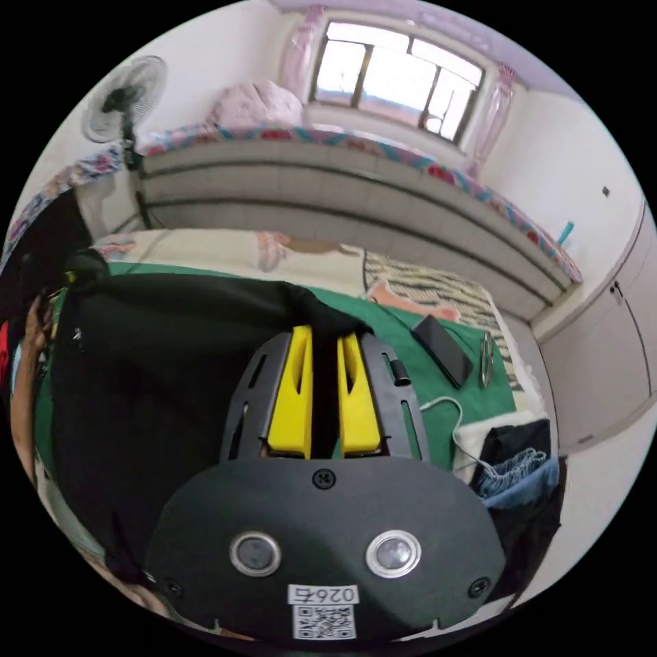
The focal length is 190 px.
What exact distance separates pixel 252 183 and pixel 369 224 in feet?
2.28

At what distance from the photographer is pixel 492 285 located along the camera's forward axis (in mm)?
1118

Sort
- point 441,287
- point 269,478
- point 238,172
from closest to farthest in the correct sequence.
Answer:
1. point 269,478
2. point 441,287
3. point 238,172

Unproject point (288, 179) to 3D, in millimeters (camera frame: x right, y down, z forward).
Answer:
(-216, -791, 802)

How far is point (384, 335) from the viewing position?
39.9 cm

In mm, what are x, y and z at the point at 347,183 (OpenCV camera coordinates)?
(88, -744, 795)

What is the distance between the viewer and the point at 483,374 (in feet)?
1.26

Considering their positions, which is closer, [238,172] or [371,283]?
[371,283]

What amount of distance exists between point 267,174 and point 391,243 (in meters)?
0.81

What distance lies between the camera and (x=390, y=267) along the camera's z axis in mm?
561

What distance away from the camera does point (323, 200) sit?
884mm

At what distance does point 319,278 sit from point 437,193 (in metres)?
0.85

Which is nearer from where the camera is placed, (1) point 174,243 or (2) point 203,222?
(1) point 174,243

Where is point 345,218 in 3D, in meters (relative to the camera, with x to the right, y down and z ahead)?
(0.085, -0.629, 0.958)

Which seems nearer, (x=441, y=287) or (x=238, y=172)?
(x=441, y=287)

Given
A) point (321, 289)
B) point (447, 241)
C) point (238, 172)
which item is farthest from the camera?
point (447, 241)

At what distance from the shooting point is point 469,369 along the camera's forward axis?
0.39 metres

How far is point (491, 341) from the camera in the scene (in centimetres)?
44.3

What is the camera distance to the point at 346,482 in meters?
0.04

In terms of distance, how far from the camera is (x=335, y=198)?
869 mm

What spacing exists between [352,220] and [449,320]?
789 millimetres

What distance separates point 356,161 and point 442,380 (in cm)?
97.6

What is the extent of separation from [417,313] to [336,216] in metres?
0.79
